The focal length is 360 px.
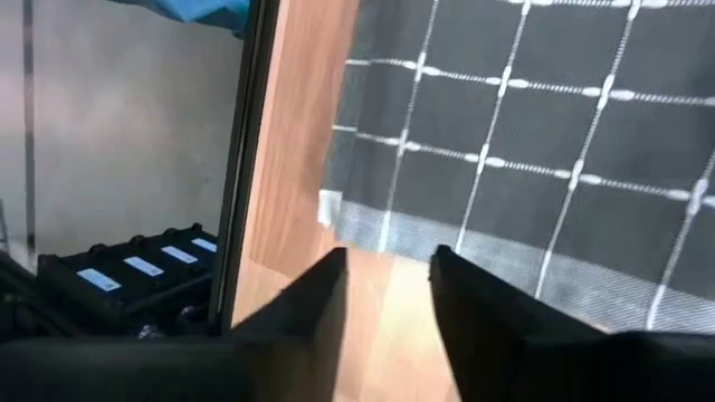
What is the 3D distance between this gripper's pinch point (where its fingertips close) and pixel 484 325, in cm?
4.2

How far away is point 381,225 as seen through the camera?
184 mm

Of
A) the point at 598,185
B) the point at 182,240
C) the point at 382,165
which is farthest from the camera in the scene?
the point at 182,240

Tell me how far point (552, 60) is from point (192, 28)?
1.362 m

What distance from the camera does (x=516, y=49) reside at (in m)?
0.149

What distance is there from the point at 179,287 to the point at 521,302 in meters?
0.352

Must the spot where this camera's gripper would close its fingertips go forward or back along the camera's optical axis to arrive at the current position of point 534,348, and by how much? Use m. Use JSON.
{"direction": "back", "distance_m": 0.054}

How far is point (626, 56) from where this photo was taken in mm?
135

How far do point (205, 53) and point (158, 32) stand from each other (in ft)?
0.786

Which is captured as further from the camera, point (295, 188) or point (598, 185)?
point (295, 188)

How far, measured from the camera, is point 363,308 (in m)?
0.195

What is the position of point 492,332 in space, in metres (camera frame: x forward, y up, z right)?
(0.068, -0.025, 0.025)

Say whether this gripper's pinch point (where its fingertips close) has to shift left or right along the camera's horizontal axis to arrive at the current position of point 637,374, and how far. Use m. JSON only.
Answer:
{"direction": "right", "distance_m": 0.019}

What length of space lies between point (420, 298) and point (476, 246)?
39 millimetres

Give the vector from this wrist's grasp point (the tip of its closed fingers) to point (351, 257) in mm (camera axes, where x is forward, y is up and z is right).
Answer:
(85, -11, -14)

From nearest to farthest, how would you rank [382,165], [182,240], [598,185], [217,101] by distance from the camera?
1. [598,185]
2. [382,165]
3. [182,240]
4. [217,101]

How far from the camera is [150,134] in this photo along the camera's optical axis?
1.360 m

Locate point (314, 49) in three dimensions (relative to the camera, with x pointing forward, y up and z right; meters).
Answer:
(0.187, 0.079, -0.022)

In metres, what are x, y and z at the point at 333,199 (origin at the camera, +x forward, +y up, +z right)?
(0.193, 0.001, -0.013)

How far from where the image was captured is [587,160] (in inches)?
5.67

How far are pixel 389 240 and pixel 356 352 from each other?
68 millimetres

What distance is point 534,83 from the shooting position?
148 mm

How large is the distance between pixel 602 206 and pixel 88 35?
187.5cm

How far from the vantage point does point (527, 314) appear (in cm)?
6.4

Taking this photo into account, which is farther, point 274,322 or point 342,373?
point 342,373

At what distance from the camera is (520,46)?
149 mm

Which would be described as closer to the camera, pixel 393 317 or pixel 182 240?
pixel 393 317
